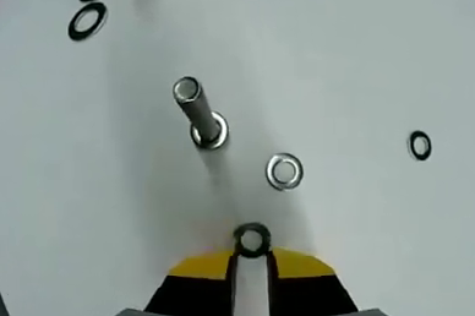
1. Looking at the picture, what's the actual width of the silver washer at column 284, row 159, in mm? A rough figure will do. Just the number.
19
2. Based on this photo, what's the distance between the silver washer at column 284, row 159 and the black washer at column 77, row 34, in mm? A rough figure will do. Just the number.
172
3. Is the silver washer at column 284, row 159 farther from the camera than the black washer at column 77, row 34, or is it the other way around?
black washer
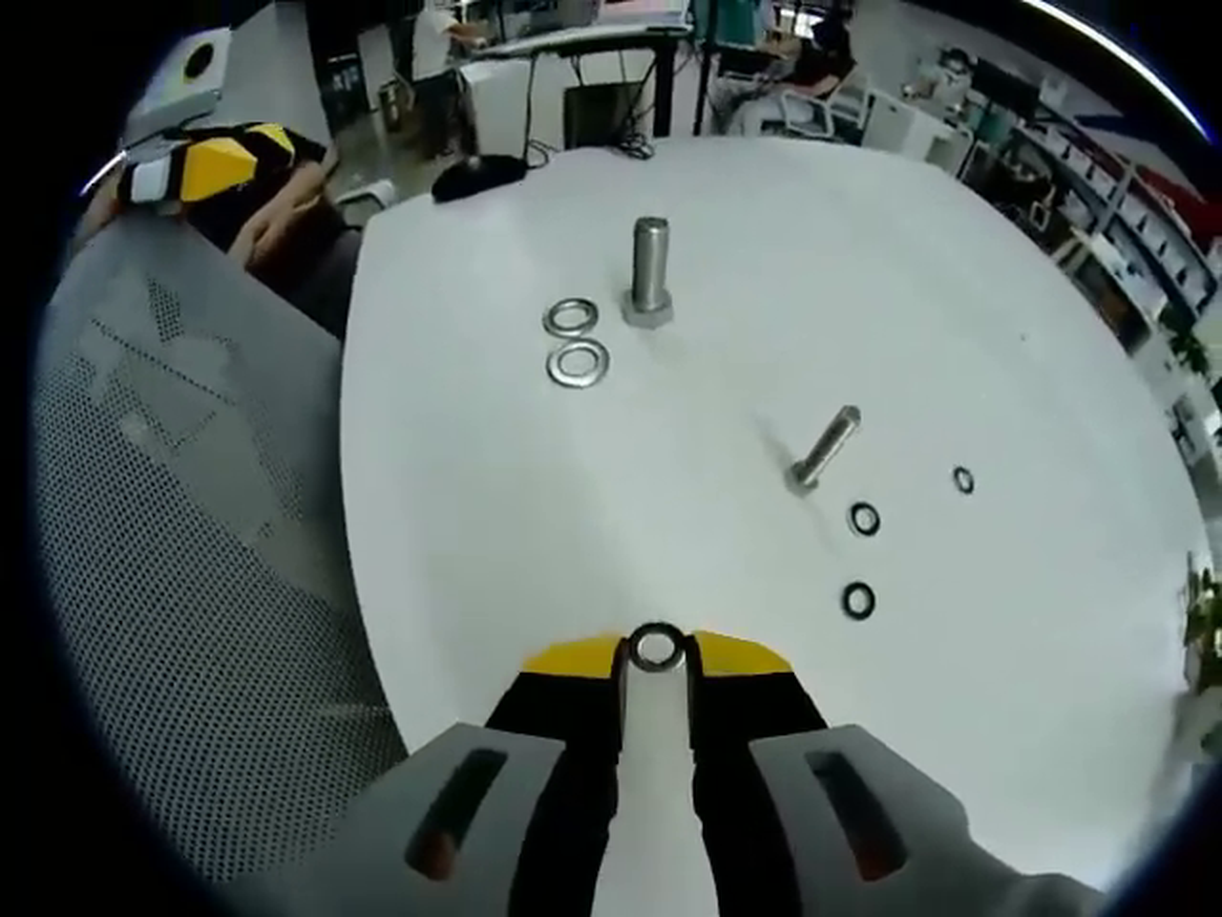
4. Looking at the picture, what's the actual width of the metal washer at column 575, row 381, in mm? A rough figure will do. Just the number.
36
5. Based on this photo, what's the distance between the metal washer at column 575, row 381 and the small washer at column 583, row 310, in mm? A rough figure will do. Just the number.
60
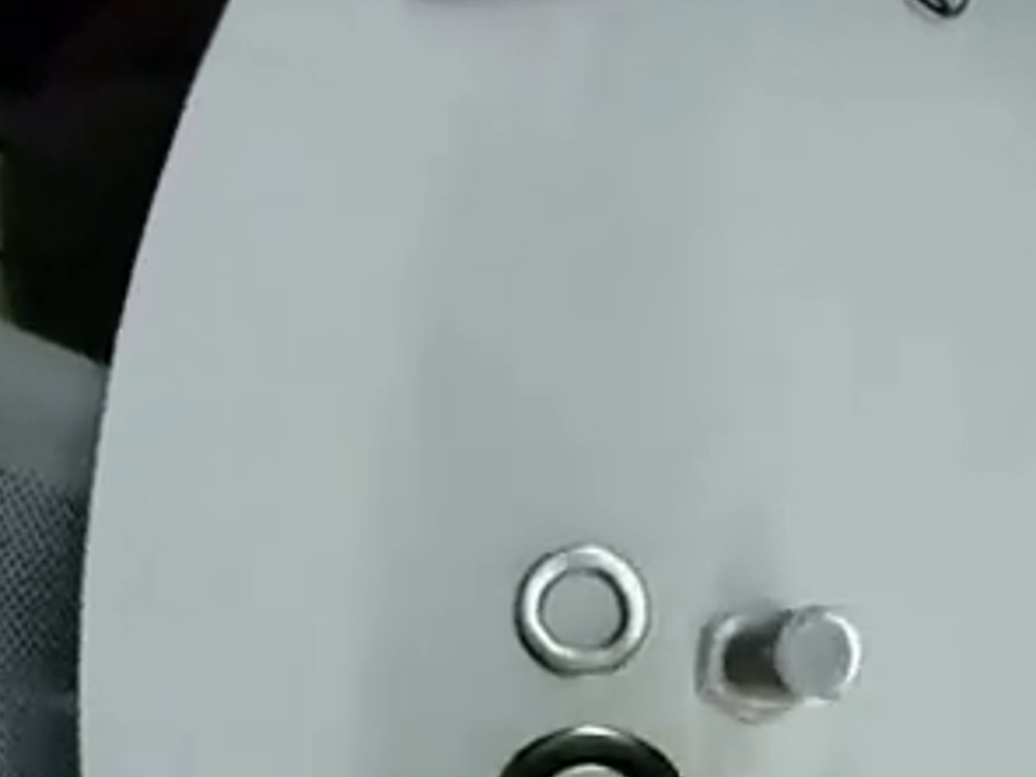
6. Looking at the picture, what's the actual width of the washer at column 568, row 565, in mm? A rough figure will do. Just the number.
36
